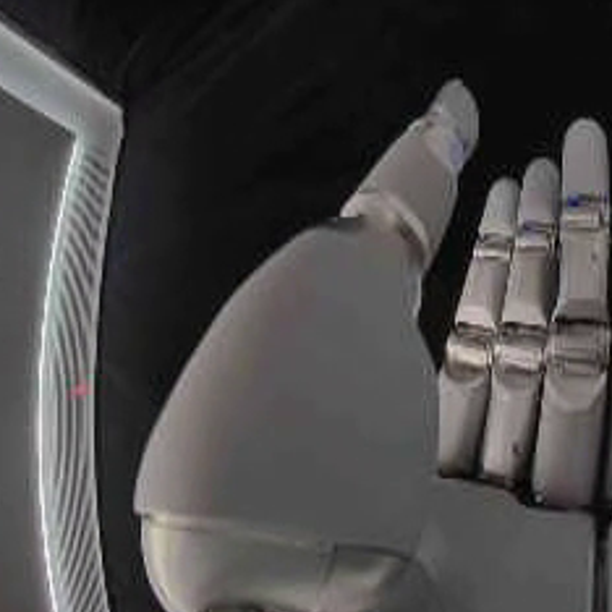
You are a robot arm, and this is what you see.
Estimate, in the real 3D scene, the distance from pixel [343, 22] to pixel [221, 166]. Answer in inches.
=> About 22.2 in.
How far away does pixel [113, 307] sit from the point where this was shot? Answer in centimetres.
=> Somewhere near 160.7 cm.
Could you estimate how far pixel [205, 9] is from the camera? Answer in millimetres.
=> Roughly 1468 mm from the viewpoint.
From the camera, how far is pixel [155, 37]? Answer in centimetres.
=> It's 157.0 cm away.
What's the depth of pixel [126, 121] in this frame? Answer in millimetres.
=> It's roughly 1873 mm from the lens.
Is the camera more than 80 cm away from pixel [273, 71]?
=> Yes.
